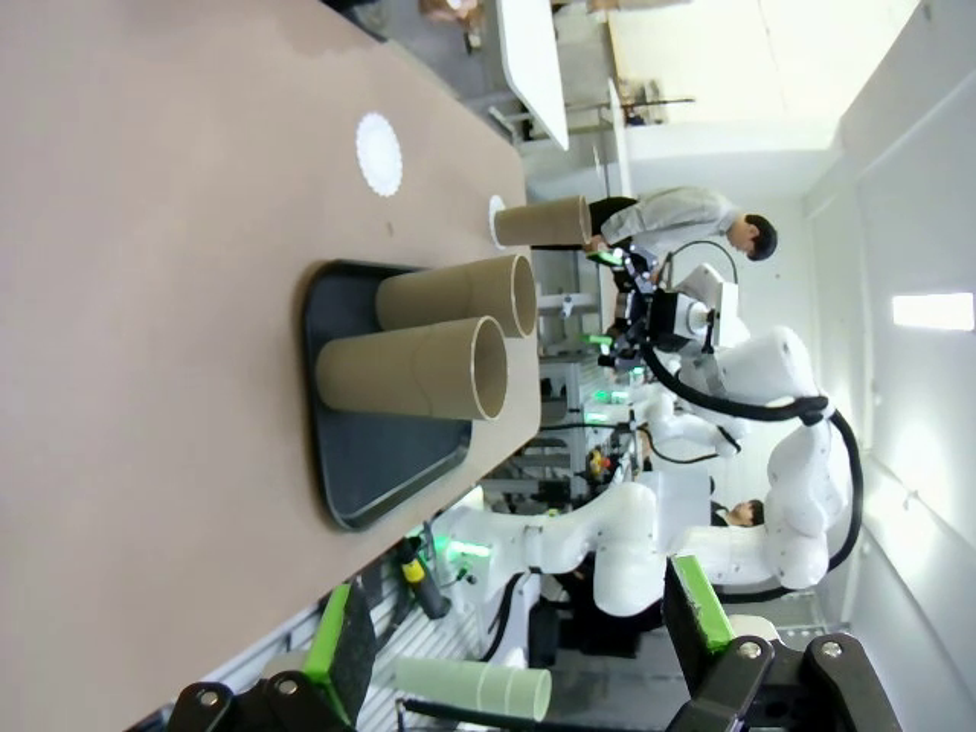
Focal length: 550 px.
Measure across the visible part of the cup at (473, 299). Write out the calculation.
Physical size ≈ 16.9 cm
Endpoints: (377, 308), (533, 294)
Size in pixels = √((533 - 377)² + (308 - 294)²) = 157 px
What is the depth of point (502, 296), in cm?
51.6
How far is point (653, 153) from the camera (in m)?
3.559
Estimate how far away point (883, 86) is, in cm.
259.2
